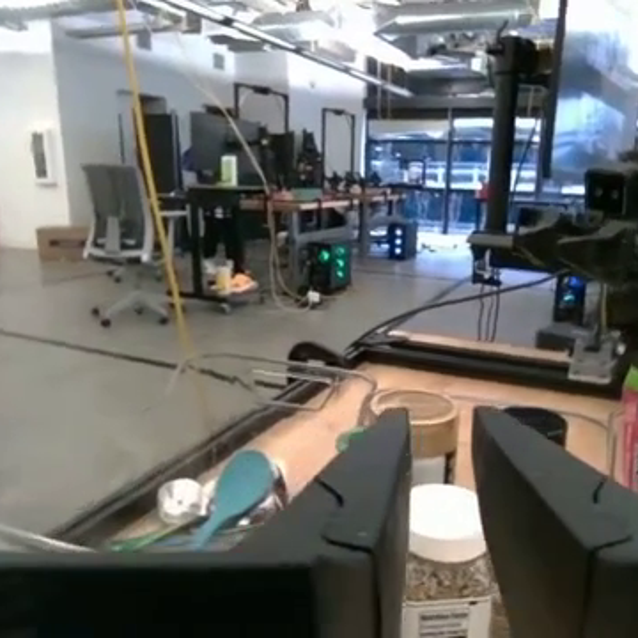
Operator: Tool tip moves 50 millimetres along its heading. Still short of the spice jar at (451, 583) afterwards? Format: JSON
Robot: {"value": true}
